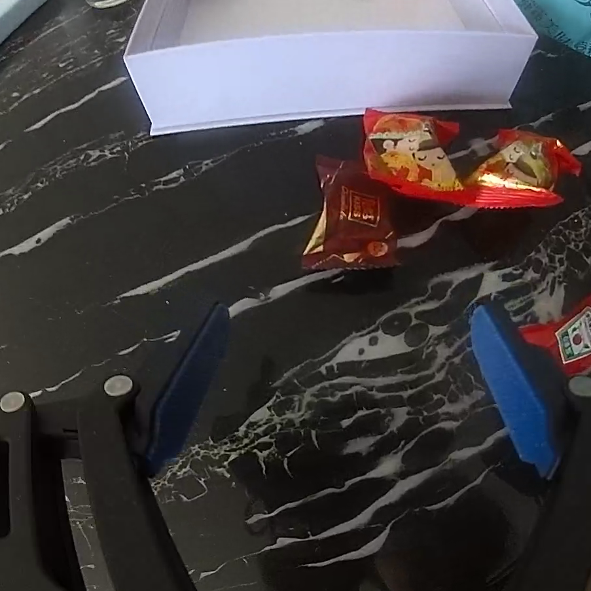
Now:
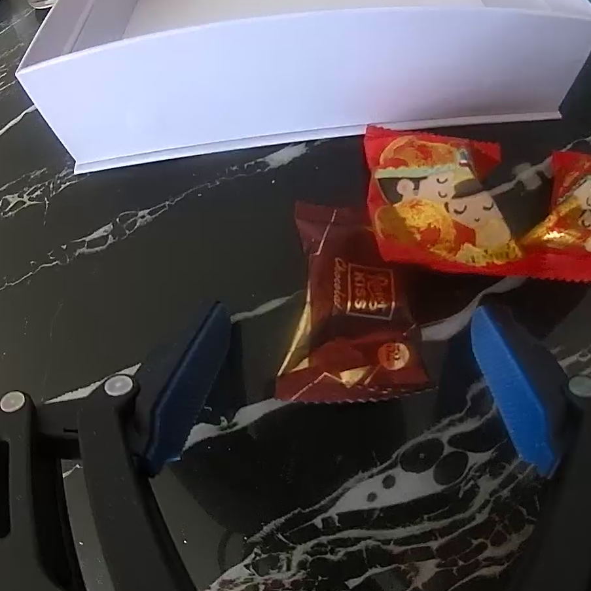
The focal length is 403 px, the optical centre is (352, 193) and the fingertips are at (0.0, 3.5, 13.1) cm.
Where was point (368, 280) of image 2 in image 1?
[362, 201]
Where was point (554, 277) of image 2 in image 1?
[486, 205]
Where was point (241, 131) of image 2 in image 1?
[276, 110]
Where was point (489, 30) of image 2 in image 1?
[456, 45]
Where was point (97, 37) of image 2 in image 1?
[165, 36]
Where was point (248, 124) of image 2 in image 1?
[282, 105]
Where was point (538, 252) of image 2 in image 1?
[474, 188]
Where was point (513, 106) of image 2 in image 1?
[472, 98]
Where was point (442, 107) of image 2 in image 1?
[421, 98]
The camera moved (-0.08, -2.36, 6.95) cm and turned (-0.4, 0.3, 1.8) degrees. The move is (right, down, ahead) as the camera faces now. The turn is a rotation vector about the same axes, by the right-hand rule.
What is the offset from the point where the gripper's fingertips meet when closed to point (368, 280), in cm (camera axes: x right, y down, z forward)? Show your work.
Match in image 1: (362, 201)
Lens distortion: small
Without the rotation = (362, 201) rotated by (0.4, -0.3, -1.8) degrees = (360, 198)
Parallax in y = 198 - 280 = -82 px
Pixels from centre = 198 - 193 = 5 px
Depth = (focal length · move down - pixels from centre · move ahead) / parallax = (403 · (-2.36) - 5 · 6.95) / (-82) = (-951.08 - 34.75) / (-82) = -985.83 / (-82) = 12.0 cm
Right of the camera = (x - centre x) · depth / focal length = (368 - 352) · 12.0 / 403 = 0.5 cm
Down from the camera = (y - centre y) · depth / focal length = (280 - 193) · 12.0 / 403 = 2.6 cm
Offset = (right, down, depth) - fingertips = (0.5, 2.6, 12.0) - (0.0, 3.5, 13.1) = (0.5, -0.9, -1.1) cm
Between the fingers? maybe
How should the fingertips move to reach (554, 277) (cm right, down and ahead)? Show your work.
Match in image 1: (486, 205)
Lens distortion: too large to triangulate
Estimated depth ≈ 11.4 cm
Right of the camera ≈ 6.4 cm
Down from the camera ≈ 2.7 cm
Offset = (right, down, depth) - fingertips = (6.4, 2.7, 11.4) - (0.0, 3.5, 13.1) = (6.4, -0.8, -1.7) cm
Between the fingers? no
